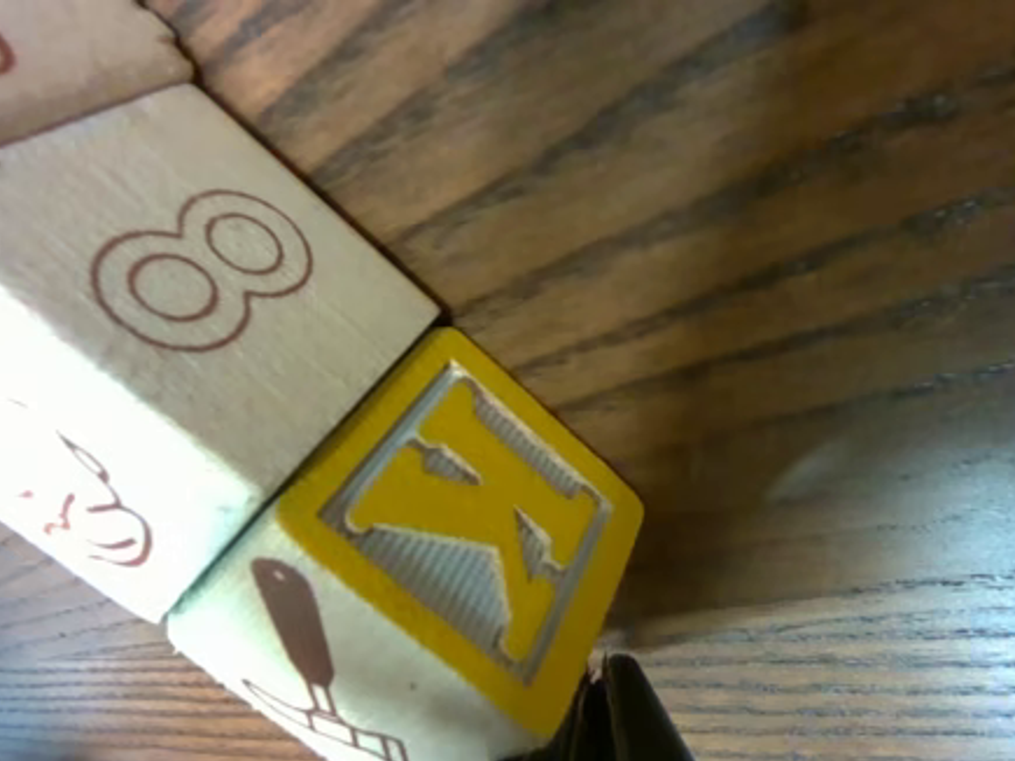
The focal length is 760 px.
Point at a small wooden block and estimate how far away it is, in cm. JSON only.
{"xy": [393, 617], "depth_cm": 5.8}
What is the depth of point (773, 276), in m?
0.064
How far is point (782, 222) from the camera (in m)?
0.061
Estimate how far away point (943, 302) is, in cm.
6.1
